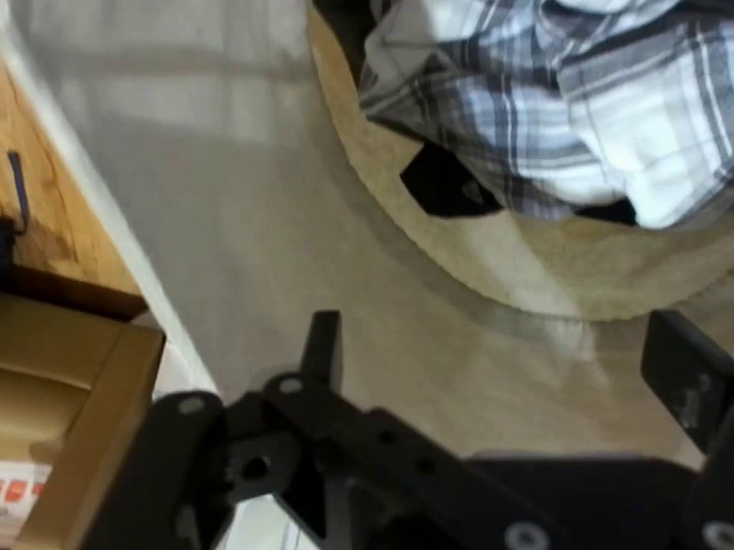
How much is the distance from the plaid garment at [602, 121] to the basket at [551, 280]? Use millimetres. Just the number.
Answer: 195
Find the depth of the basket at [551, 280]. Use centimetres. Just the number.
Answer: 44
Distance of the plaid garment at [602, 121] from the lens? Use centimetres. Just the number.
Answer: 27
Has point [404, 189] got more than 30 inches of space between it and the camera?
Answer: no
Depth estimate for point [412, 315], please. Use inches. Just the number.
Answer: 15
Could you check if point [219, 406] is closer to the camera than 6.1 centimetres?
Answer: no
